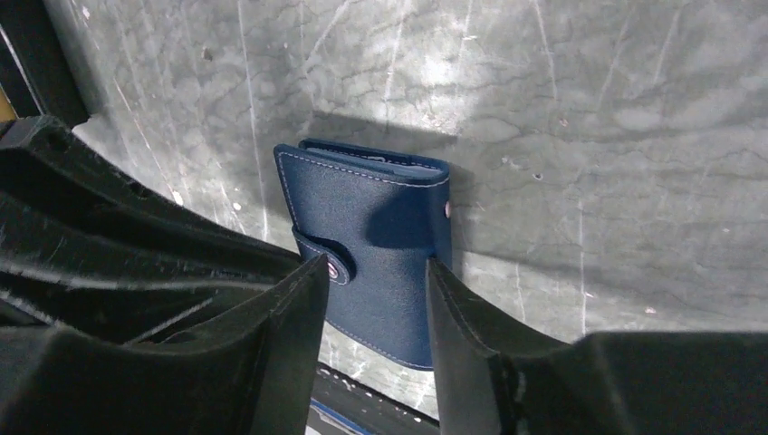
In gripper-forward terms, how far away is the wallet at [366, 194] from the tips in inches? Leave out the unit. 0.7
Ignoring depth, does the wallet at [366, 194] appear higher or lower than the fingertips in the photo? higher
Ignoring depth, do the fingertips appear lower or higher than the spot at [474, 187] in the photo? lower
